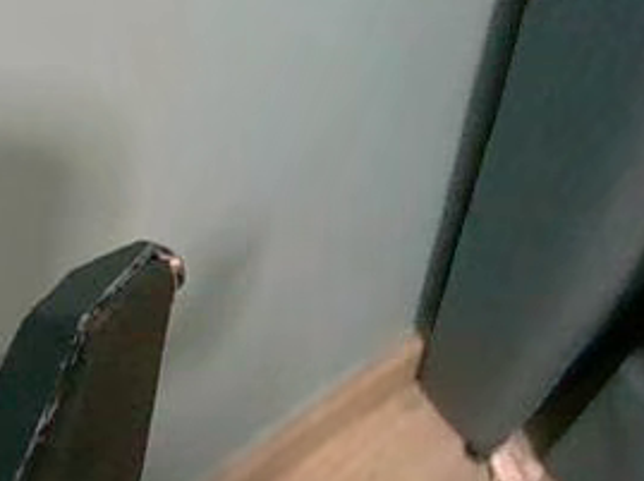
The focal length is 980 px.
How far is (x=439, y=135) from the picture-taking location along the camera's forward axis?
0.467 m

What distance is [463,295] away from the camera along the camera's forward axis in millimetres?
638

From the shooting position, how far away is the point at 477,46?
41.9 centimetres

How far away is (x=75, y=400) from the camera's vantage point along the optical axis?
0.083 meters

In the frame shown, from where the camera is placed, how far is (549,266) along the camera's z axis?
50.7 centimetres

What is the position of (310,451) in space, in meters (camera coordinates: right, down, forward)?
(-0.008, 0.163, 0.771)

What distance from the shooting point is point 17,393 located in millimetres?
82

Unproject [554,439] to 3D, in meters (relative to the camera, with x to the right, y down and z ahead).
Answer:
(0.184, 0.157, 0.768)

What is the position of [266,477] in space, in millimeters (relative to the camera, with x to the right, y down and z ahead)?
(-40, 177, 750)

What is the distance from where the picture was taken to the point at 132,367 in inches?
3.93

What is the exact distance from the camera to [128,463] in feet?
0.321

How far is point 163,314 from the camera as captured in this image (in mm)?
111
